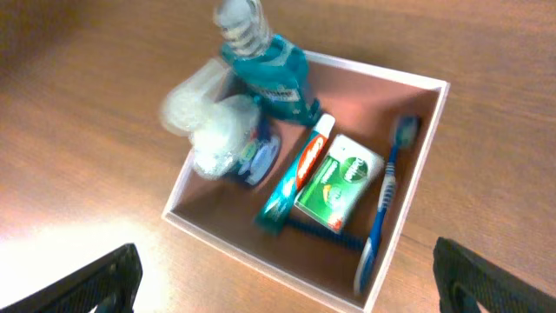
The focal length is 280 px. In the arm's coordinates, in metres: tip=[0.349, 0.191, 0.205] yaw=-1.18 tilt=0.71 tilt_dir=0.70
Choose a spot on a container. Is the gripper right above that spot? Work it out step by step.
Container: pixel (367, 94)
Going straight down, the gripper lands at: (328, 237)
Gap right in the image ≈ 0.048 m
Gap up in the image ≈ 0.141 m
Image right, in the arm's axes = (cos(yaw), sin(yaw)) = (cos(-1.18), sin(-1.18)) = (0.381, -0.925)
Image up, in the arm's axes = (-sin(yaw), cos(yaw)) = (0.925, 0.381)
Move = gap right × image right + gap up × image up = 0.048 × (0.381, -0.925) + 0.141 × (0.925, 0.381) = (0.149, 0.009) m
Target = tip + move = (0.349, 0.191) + (0.149, 0.009) = (0.498, 0.200) m
Length of the move = √(0.149² + 0.009²) = 0.149 m
Lined up (within 0.02 m)? 0.149 ≥ 0.02, so no
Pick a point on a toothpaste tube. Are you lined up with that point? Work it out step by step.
Toothpaste tube: pixel (273, 214)
Going straight down, the gripper lands at: (328, 237)
Gap right in the image ≈ -0.056 m
Gap up in the image ≈ 0.024 m
Image right, in the arm's axes = (cos(yaw), sin(yaw)) = (cos(-1.18), sin(-1.18)) = (0.381, -0.925)
Image up, in the arm's axes = (-sin(yaw), cos(yaw)) = (0.925, 0.381)
Move = gap right × image right + gap up × image up = -0.056 × (0.381, -0.925) + 0.024 × (0.925, 0.381) = (0.001, 0.061) m
Target = tip + move = (0.349, 0.191) + (0.001, 0.061) = (0.350, 0.252) m
Length of the move = √(0.001² + 0.061²) = 0.061 m
Lined up (within 0.02 m)? 0.061 ≥ 0.02, so no
